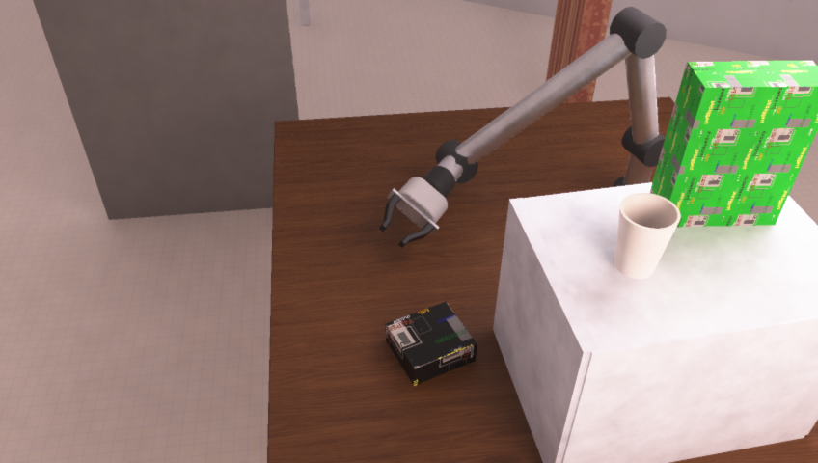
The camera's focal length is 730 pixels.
1. what is distance of the cup at x=640, y=240 to the camera
The cup at x=640, y=240 sits about 821 mm away.
2. closer to camera: the box at x=430, y=342 or the spot at pixel x=325, y=194?
It's the box at x=430, y=342.
3. Say the depth of the spot at pixel x=628, y=44.
It's roughly 1125 mm from the lens.
